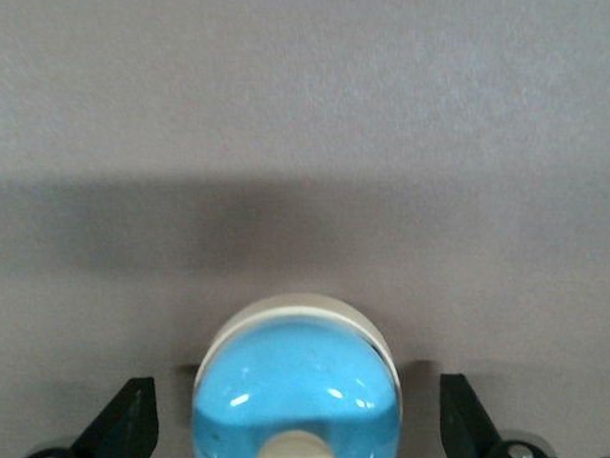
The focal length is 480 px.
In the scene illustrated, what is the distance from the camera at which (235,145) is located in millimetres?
144

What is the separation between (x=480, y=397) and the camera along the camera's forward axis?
0.499ft

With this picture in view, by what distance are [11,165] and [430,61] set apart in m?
0.129

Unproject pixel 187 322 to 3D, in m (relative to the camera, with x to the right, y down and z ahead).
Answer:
(-0.036, 0.029, 0.153)

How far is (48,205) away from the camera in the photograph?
0.150 meters

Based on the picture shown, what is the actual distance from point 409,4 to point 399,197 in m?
0.056

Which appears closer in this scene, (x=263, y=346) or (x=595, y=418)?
(x=263, y=346)

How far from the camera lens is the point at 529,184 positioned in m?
0.141

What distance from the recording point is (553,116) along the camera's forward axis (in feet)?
0.453

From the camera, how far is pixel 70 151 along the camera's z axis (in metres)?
0.147

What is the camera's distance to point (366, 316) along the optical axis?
0.150m

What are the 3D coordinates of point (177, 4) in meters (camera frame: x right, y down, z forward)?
(-0.037, -0.065, 0.139)

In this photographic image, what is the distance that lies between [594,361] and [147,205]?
14.7cm

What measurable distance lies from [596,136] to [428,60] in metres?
0.056

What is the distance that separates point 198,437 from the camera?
126 millimetres

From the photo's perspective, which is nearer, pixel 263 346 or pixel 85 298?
pixel 263 346
